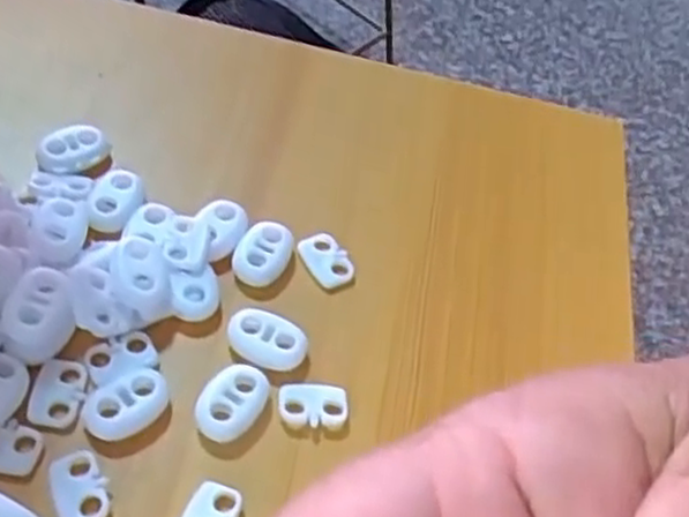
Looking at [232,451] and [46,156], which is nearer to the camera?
[232,451]

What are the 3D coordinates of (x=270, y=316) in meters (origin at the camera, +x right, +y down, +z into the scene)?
(-0.020, 0.016, 0.237)

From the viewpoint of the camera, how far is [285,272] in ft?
0.83

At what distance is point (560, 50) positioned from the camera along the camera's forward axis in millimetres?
1289

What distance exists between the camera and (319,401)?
228 millimetres

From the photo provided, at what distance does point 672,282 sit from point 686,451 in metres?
0.96

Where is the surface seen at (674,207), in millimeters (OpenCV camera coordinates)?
(416, -65, 1100)

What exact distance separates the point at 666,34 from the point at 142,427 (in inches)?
52.10

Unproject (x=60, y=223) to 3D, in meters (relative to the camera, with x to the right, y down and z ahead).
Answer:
(-0.080, -0.010, 0.241)

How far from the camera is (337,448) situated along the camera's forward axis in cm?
22.5

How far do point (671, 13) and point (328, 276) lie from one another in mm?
1310

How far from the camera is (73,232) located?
24.2 cm

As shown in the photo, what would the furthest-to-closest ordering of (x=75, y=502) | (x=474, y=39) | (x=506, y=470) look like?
(x=474, y=39)
(x=75, y=502)
(x=506, y=470)

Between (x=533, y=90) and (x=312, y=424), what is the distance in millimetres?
1063

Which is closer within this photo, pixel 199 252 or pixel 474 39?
pixel 199 252

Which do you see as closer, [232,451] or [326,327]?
[232,451]

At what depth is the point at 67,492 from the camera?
20.3cm

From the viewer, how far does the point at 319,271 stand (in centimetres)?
25.7

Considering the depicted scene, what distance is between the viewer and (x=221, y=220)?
25.7cm

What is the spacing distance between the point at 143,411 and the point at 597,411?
0.13 metres

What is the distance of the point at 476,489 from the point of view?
0.385ft

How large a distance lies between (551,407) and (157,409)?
0.12 meters

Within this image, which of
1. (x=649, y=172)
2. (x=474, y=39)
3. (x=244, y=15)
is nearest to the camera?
(x=244, y=15)
